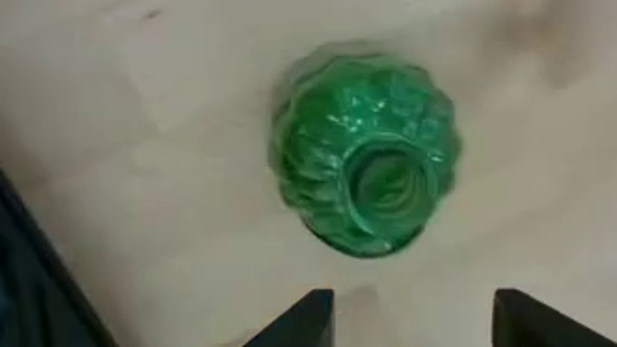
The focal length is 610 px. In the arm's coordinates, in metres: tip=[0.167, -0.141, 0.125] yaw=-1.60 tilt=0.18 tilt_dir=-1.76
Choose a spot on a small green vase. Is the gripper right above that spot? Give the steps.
Small green vase: at (368, 174)
Where the gripper would land: (343, 177)
Gap right in the picture ≈ 0.007 m
Gap up in the picture ≈ 0.001 m
Picture right, in the arm's axes = (cos(yaw), sin(yaw)) = (cos(-1.60), sin(-1.60)) = (-0.029, -1.000)
Picture up, in the arm's axes = (-sin(yaw), cos(yaw)) = (1.000, -0.029)
Move = gap right × picture right + gap up × picture up = 0.007 × (-0.029, -1.000) + 0.001 × (1.000, -0.029) = (0.001, -0.007) m
Goal = tip + move = (0.167, -0.141) + (0.001, -0.007) = (0.168, -0.148) m
Distance to move = √(0.001² + (-0.007)²) = 0.007 m
Lined up (within 0.02 m)? 0.007 < 0.02, so yes
